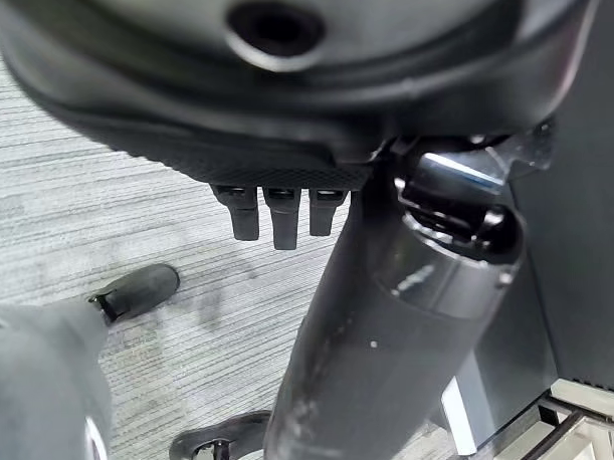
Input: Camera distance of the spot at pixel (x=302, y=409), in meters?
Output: Looks like 0.079 m.
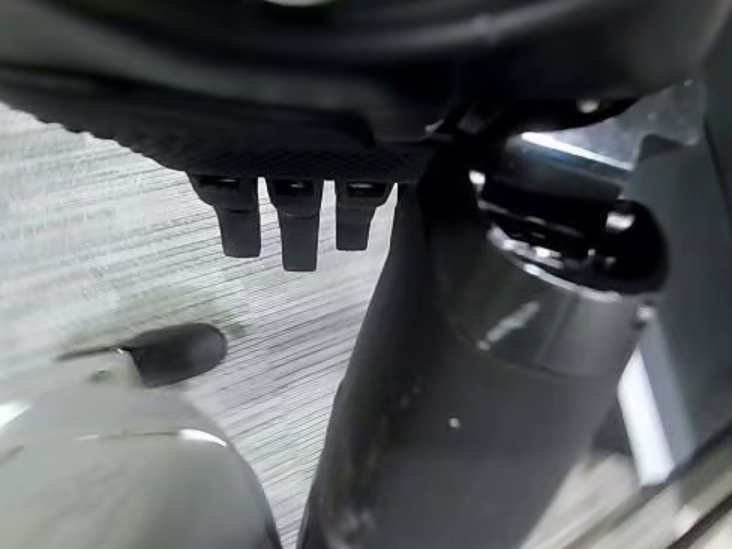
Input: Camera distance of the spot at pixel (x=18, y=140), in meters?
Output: Looks like 0.542 m.
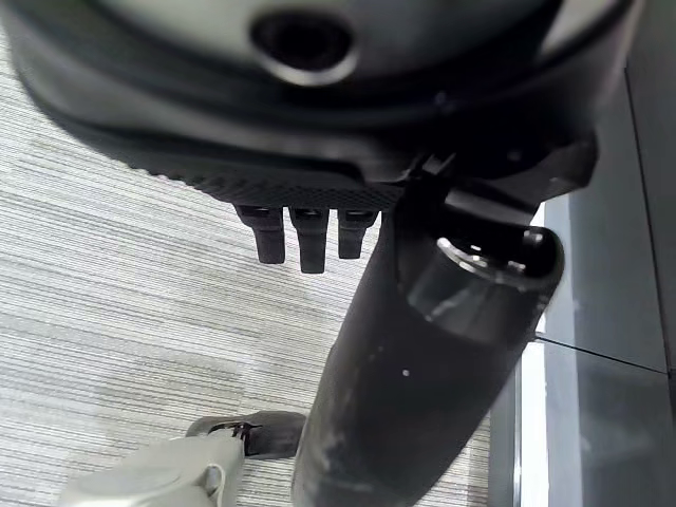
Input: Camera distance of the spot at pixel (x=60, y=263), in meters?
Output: Looks like 0.510 m.
